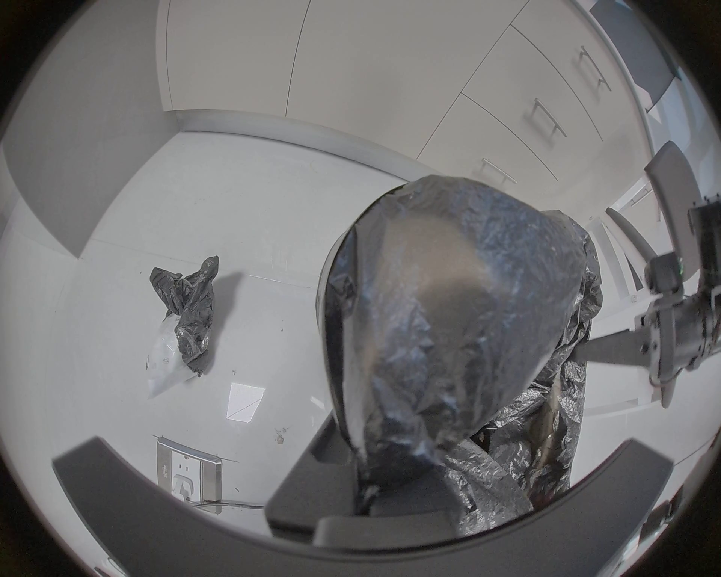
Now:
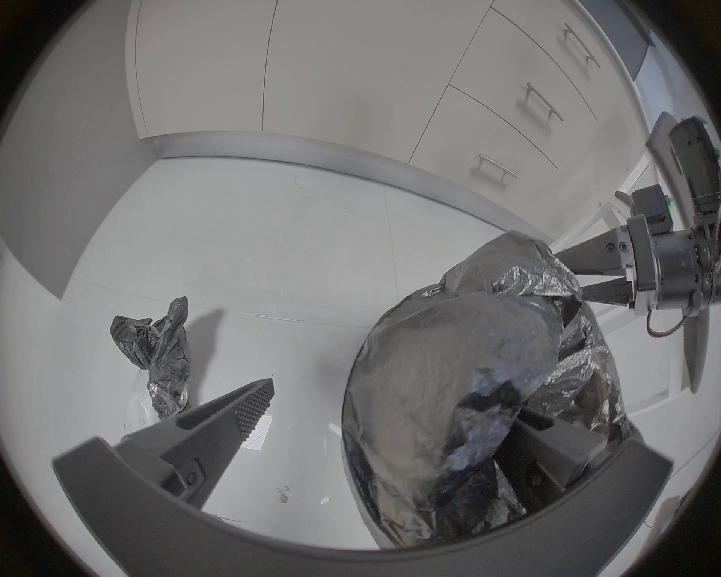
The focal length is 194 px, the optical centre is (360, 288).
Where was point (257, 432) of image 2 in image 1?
[263, 378]
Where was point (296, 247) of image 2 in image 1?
[309, 225]
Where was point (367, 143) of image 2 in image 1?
[380, 137]
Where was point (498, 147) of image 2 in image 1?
[501, 154]
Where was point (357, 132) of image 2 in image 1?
[372, 127]
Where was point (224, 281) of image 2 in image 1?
[245, 249]
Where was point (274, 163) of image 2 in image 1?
[292, 146]
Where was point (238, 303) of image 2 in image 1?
[256, 268]
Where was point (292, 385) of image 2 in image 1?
[298, 340]
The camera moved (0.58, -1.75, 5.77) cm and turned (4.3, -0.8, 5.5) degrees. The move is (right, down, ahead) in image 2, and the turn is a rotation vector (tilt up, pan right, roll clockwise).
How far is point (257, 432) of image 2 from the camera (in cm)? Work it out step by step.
Same point in image 1: (263, 378)
Lens distortion: too large to triangulate
Depth by eye ≈ 20.5 cm
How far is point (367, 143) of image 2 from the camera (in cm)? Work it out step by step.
Same point in image 1: (380, 137)
Lens distortion: too large to triangulate
Depth by eye ≈ 40.2 cm
